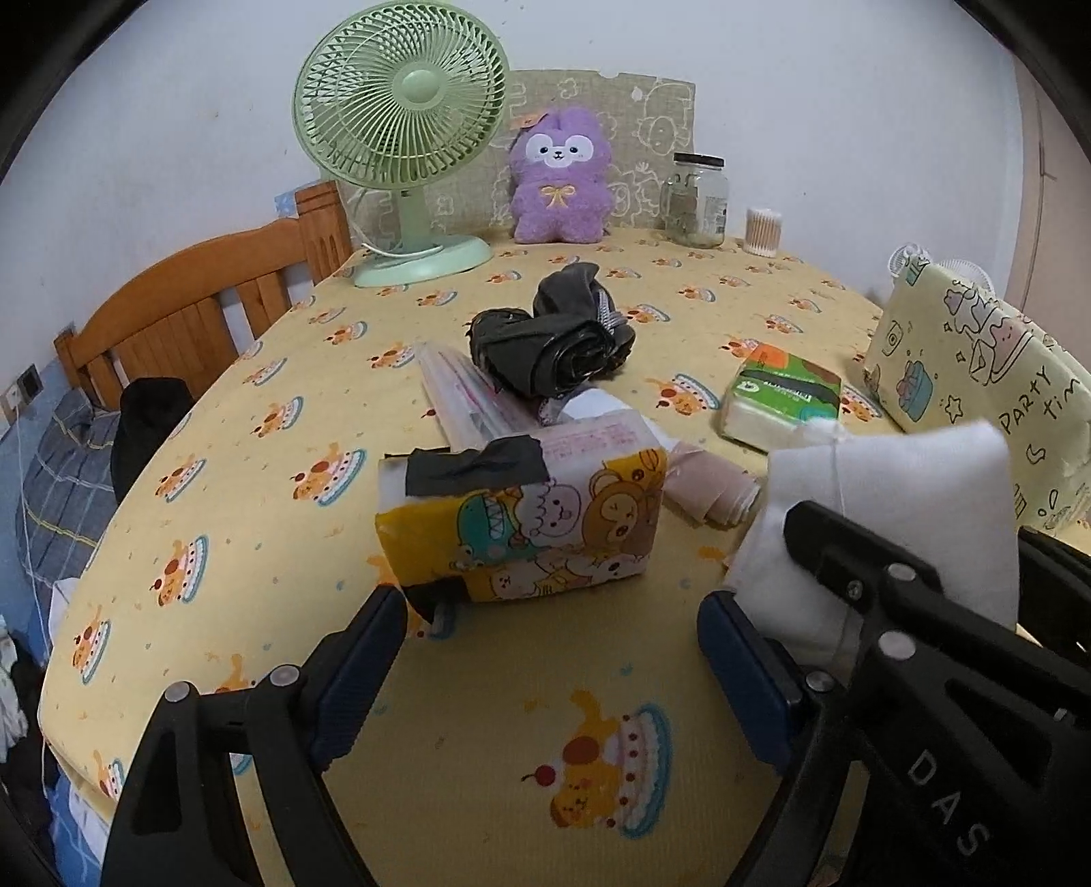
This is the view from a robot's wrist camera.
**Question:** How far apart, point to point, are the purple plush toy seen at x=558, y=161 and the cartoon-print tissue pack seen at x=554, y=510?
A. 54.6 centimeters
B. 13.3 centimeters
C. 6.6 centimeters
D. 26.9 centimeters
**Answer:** A. 54.6 centimeters

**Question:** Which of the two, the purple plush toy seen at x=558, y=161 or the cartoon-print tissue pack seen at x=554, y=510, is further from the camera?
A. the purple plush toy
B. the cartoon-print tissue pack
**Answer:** A. the purple plush toy

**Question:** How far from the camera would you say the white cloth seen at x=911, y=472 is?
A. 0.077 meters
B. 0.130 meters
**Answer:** A. 0.077 meters

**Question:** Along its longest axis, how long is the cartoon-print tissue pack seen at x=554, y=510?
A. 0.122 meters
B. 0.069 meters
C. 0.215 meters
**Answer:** B. 0.069 meters

